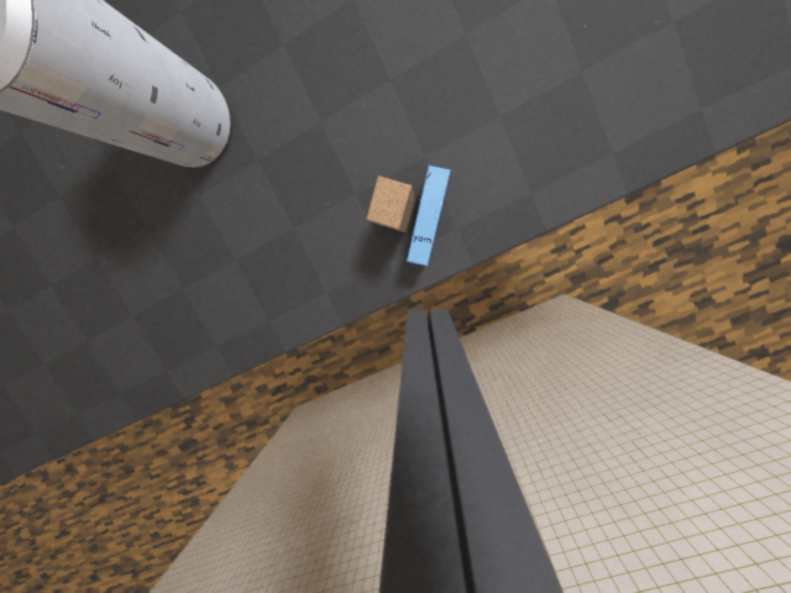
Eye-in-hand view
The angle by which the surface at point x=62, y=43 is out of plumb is 0°.
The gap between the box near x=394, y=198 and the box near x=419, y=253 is 0.6 centimeters.
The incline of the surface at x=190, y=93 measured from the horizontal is 90°.
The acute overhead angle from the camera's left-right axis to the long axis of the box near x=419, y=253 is 77°.
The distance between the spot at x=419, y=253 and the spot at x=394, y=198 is 4.3 centimeters.
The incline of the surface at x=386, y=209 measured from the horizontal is 0°.
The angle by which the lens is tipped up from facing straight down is 12°.
